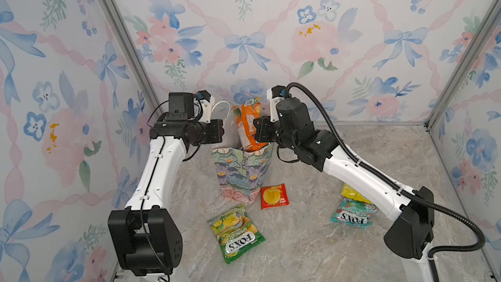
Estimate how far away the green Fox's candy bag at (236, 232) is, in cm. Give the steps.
Edge pixels: (225, 209), (247, 254)
Real size ≈ 16.3 cm
Size in pixels = √((247 - 225)² + (254 - 209)²) = 50 px
Focal length ≈ 280 px
Depth = focal length × real size / size in pixels = 280 × 16.3 / 50 = 91.3 cm
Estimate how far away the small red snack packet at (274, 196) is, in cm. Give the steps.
Edge pixels: (260, 198), (287, 194)
Real size ≈ 9.9 cm
Size in pixels = √((287 - 260)² + (198 - 194)²) = 27 px
Depth = focal length × real size / size in pixels = 280 × 9.9 / 27 = 102.7 cm
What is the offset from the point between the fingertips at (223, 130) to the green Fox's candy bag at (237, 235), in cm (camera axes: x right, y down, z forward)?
4.4, 33.0, 1.0
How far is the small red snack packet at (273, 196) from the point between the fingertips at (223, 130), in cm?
29.6
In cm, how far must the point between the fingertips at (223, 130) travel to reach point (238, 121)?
6.1
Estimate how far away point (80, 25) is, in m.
0.759
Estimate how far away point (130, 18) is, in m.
0.910
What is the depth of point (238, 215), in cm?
92.0
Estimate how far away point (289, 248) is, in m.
0.886
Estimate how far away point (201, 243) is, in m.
0.896
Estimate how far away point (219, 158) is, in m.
0.828
